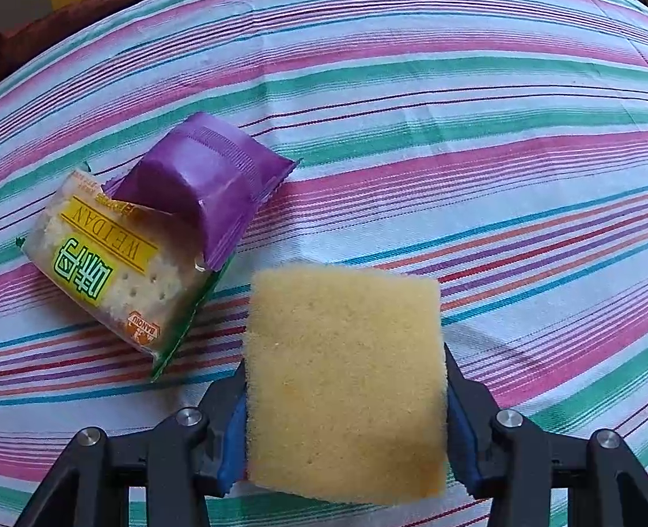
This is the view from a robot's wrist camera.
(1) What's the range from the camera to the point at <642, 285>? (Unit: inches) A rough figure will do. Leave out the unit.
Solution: 5
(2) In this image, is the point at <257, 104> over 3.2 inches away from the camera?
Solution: yes
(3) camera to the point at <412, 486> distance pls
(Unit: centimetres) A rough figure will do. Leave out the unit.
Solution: 8
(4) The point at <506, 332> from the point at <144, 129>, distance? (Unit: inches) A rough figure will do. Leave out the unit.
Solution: 8
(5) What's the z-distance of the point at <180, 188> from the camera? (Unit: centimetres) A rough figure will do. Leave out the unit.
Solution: 13
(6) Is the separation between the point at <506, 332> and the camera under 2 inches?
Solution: no
